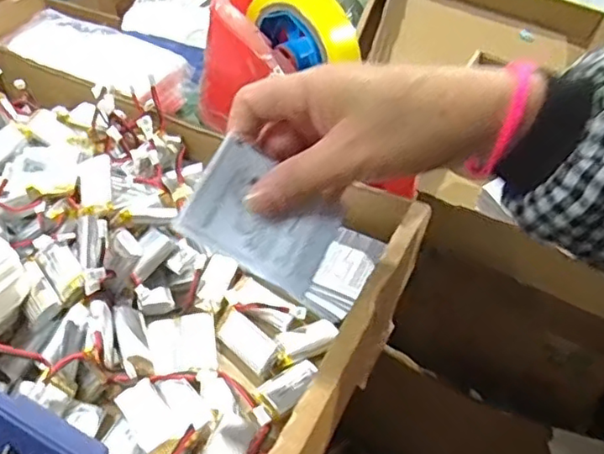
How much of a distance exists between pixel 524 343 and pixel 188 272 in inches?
21.87

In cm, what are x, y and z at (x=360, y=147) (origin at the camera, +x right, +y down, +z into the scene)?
(2.6, -3.5, 26.4)

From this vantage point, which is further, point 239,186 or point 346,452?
point 346,452

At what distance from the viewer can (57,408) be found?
283 millimetres

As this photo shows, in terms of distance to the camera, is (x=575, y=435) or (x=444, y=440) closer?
(x=575, y=435)

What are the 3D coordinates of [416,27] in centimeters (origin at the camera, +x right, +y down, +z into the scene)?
(21.7, -38.2, 114.8)

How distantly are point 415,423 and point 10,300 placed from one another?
2.348 ft

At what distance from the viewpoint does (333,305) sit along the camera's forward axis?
355mm

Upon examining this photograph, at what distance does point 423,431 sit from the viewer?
0.90 metres

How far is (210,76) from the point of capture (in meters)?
0.47

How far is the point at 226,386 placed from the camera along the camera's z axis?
1.013 ft

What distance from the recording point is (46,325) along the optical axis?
0.31 m

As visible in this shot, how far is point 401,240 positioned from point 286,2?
18.3 centimetres

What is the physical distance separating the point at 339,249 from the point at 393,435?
0.66m

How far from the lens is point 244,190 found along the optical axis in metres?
0.29

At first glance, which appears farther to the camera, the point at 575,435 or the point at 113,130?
the point at 575,435

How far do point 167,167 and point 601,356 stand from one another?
57.1cm

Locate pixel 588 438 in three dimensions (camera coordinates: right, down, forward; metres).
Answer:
(0.346, 0.256, 0.752)

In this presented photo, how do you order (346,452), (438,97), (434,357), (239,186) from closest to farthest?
(438,97) → (239,186) → (434,357) → (346,452)

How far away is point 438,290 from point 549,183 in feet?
1.79

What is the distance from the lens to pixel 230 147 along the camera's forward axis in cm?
27.9

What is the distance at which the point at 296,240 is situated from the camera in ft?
0.95

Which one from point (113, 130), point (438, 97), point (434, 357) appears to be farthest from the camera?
point (434, 357)
